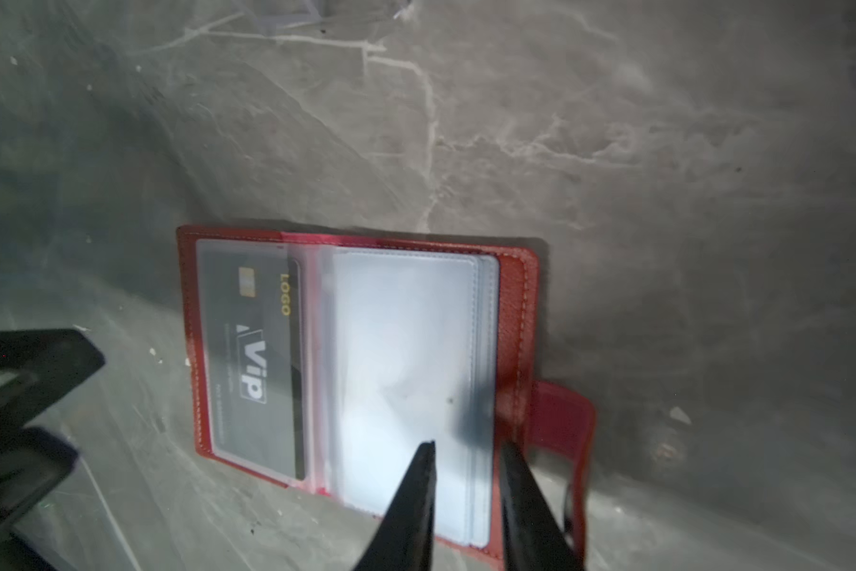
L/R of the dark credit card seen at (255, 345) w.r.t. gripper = left
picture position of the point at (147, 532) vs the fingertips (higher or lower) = lower
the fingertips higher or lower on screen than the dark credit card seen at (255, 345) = lower
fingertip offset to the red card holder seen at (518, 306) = right: 2 cm, up: 3 cm, forward: 3 cm
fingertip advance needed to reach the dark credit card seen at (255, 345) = 5 cm
